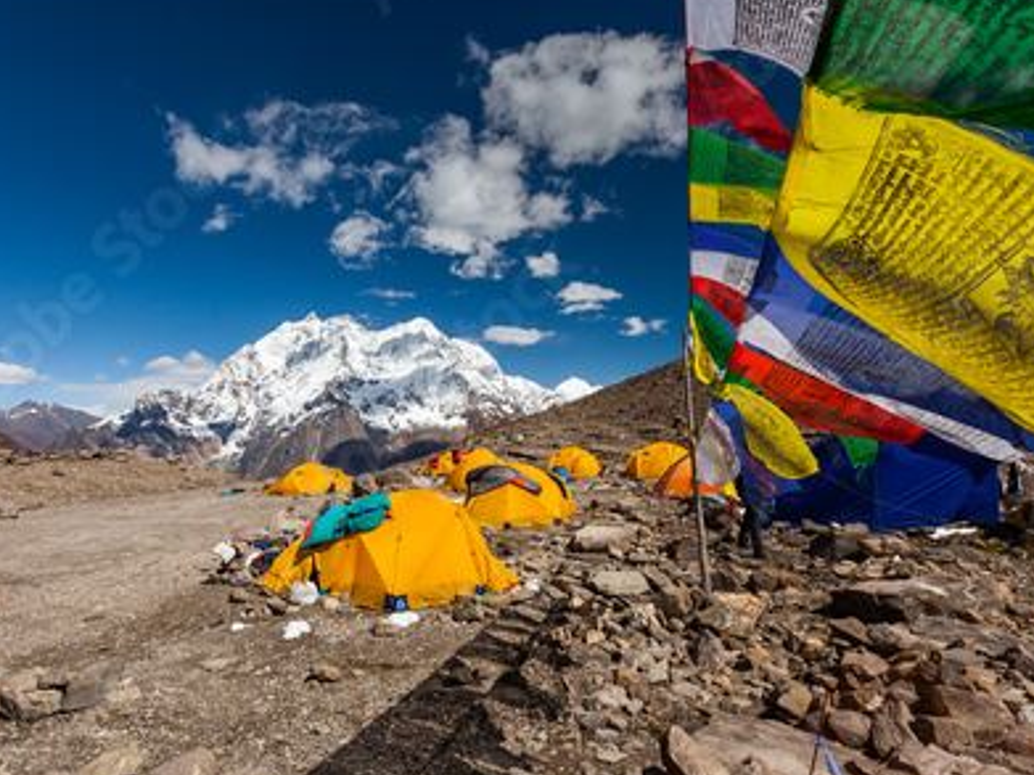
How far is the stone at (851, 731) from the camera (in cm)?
376.2
